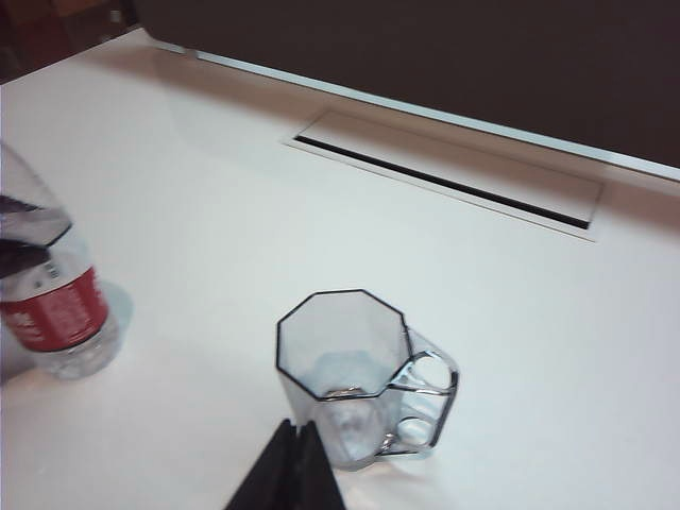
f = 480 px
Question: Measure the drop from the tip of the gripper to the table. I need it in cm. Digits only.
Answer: 23.6

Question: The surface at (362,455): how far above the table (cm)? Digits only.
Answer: 1.8

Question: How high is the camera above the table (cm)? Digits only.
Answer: 32.8

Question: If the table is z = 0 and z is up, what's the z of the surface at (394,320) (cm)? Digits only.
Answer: 9.7

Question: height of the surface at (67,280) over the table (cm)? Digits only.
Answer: 9.5

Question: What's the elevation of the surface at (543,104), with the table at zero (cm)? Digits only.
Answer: 6.0

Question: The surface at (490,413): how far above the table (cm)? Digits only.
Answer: 0.0

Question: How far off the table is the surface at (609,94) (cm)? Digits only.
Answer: 8.9

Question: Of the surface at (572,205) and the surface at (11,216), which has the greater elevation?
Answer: surface at (11,216)

